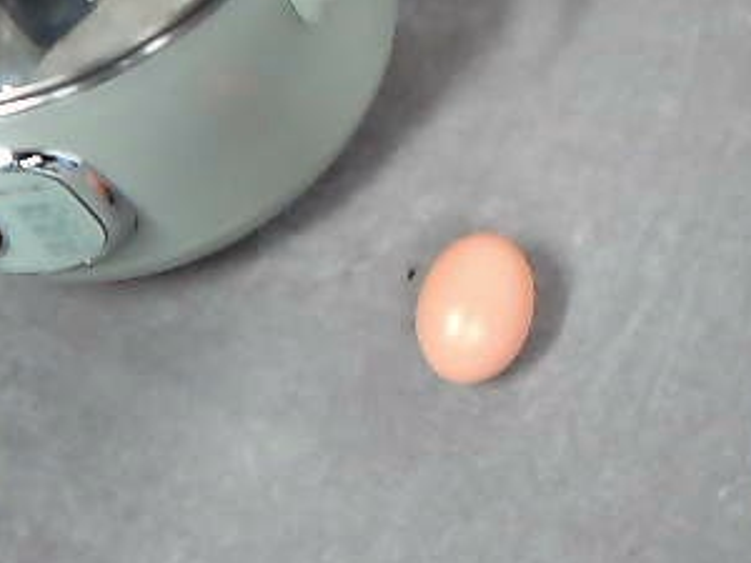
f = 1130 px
**What's the actual width across the egg?**
1.7 in

**Find the depth of the egg.**
15.9 in

